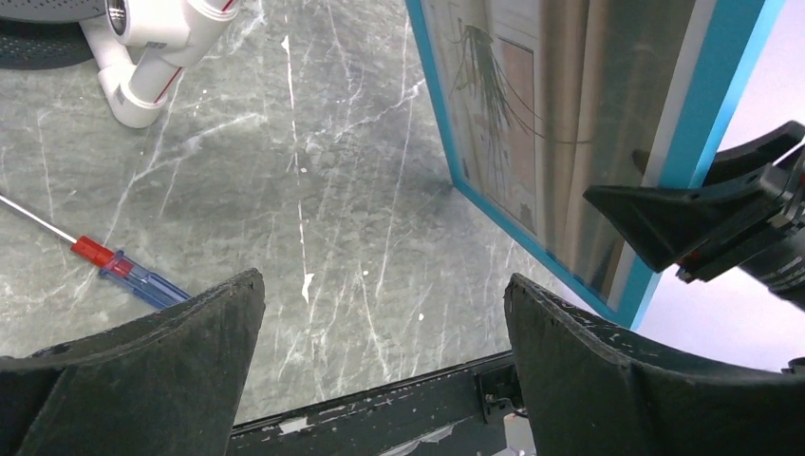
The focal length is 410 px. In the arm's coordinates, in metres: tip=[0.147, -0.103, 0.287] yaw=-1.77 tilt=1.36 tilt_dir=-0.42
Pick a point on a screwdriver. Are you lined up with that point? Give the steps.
Screwdriver: at (146, 285)
Going straight down, the gripper lands at: (155, 338)
Gap right in the picture ≈ -0.019 m
Gap up in the picture ≈ 0.038 m
Picture right, in the arm's axes = (cos(yaw), sin(yaw)) = (cos(-1.77), sin(-1.77)) = (-0.198, -0.980)
Picture up, in the arm's axes = (-sin(yaw), cos(yaw)) = (0.980, -0.198)
Move = gap right × picture right + gap up × picture up = -0.019 × (-0.198, -0.980) + 0.038 × (0.980, -0.198) = (0.041, 0.011) m
New position = tip + move = (0.147, -0.103) + (0.041, 0.011) = (0.188, -0.092) m
Distance to move = √(0.041² + 0.011²) = 0.042 m
Lined up (within 0.02 m)? 0.042 ≥ 0.02, so no
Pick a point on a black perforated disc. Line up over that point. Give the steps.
Black perforated disc: at (40, 47)
Going straight down, the gripper lands at: (155, 338)
Gap right in the picture ≈ -0.130 m
Gap up in the picture ≈ 0.213 m
Picture right, in the arm's axes = (cos(yaw), sin(yaw)) = (cos(-1.77), sin(-1.77)) = (-0.198, -0.980)
Picture up, in the arm's axes = (-sin(yaw), cos(yaw)) = (0.980, -0.198)
Move = gap right × picture right + gap up × picture up = -0.130 × (-0.198, -0.980) + 0.213 × (0.980, -0.198) = (0.234, 0.085) m
New position = tip + move = (0.147, -0.103) + (0.234, 0.085) = (0.381, -0.018) m
Distance to move = √(0.234² + 0.085²) = 0.249 m
Lined up to begin with (within 0.02 m)? 0.249 ≥ 0.02, so no
